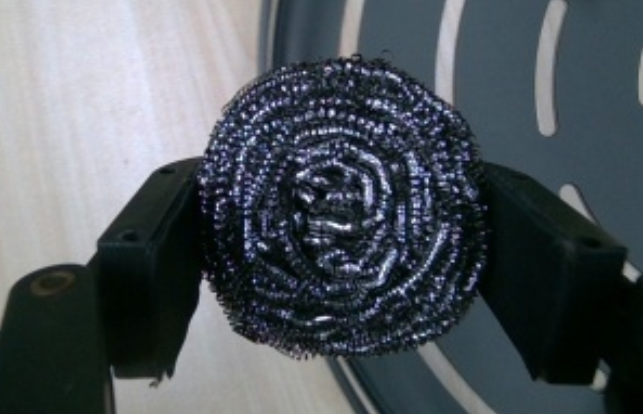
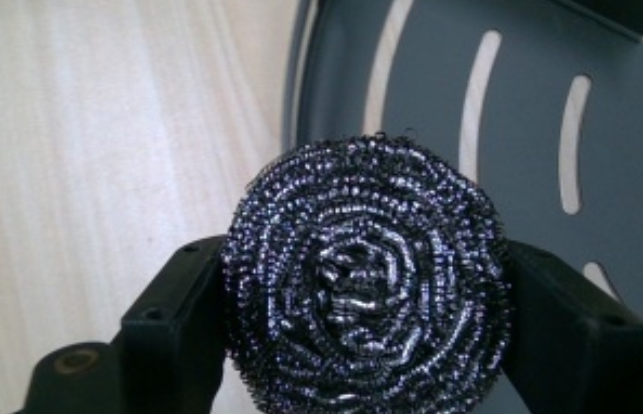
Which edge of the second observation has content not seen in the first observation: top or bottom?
top

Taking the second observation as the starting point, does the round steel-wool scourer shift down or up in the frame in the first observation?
up

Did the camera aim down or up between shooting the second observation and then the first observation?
down

